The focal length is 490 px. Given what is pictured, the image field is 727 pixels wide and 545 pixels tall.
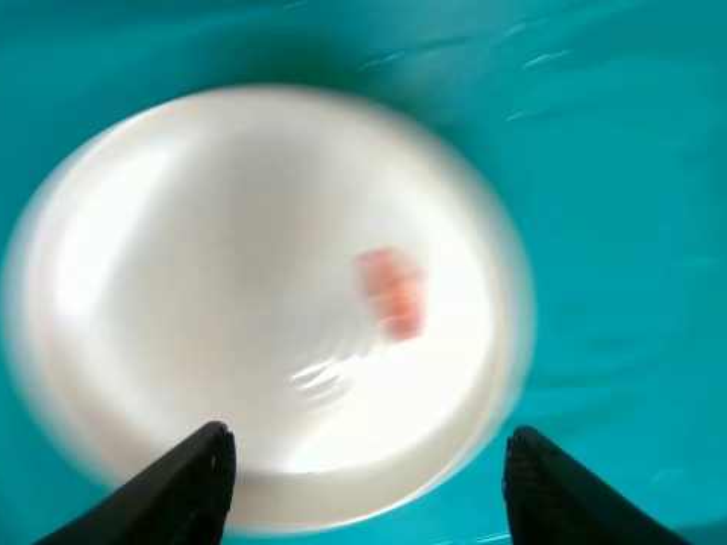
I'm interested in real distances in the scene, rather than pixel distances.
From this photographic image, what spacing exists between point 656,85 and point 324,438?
0.196 m

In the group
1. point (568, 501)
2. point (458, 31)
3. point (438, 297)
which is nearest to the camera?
point (568, 501)

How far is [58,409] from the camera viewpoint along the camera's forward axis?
8.52 inches

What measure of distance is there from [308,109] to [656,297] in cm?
16.3

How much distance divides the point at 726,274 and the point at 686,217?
1.36 inches

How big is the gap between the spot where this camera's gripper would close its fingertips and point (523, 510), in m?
0.030

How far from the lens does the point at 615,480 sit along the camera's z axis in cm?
24.6

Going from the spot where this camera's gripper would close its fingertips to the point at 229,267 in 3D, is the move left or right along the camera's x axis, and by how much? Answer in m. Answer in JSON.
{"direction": "left", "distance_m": 0.053}

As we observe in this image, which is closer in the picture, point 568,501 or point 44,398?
point 568,501

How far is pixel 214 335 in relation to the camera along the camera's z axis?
0.205 m

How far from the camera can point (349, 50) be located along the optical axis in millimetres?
168

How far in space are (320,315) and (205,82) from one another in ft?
0.319

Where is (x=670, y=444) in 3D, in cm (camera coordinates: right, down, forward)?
(15.1, 8.5, 23.8)

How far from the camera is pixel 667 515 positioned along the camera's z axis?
25.6 centimetres

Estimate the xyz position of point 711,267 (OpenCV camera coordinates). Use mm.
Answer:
(146, -2, 203)

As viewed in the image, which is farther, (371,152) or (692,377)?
(692,377)

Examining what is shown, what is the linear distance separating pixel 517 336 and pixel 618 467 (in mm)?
98

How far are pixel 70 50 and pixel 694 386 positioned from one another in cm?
29.0

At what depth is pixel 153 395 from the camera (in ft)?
0.705

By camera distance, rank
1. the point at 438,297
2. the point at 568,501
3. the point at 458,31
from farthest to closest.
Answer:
the point at 438,297
the point at 458,31
the point at 568,501

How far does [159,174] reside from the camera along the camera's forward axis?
18.1 centimetres

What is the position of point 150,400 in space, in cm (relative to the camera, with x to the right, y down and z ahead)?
(-9.3, 5.6, 21.5)

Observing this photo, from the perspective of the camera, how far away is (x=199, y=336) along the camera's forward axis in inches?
8.05

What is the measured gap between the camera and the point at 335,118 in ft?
0.577

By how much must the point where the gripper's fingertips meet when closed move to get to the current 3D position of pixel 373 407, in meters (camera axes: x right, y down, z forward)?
(0.004, 0.027, 0.126)

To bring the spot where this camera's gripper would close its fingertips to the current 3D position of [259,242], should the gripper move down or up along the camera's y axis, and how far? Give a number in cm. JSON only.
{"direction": "up", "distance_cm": 4.5}
